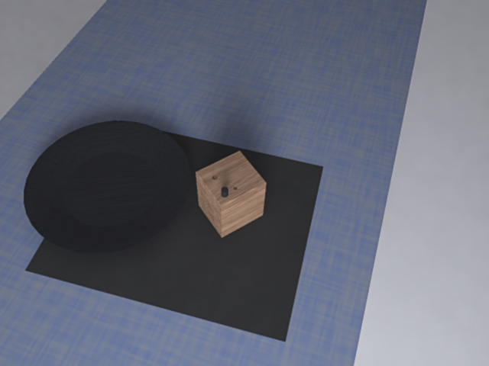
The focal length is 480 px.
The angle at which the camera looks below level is 54°.
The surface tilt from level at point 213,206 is 90°.
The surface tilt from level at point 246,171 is 0°.
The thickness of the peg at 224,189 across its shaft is 0.8 cm.
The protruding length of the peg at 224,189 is 1.0 cm.
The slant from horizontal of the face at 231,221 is 90°.
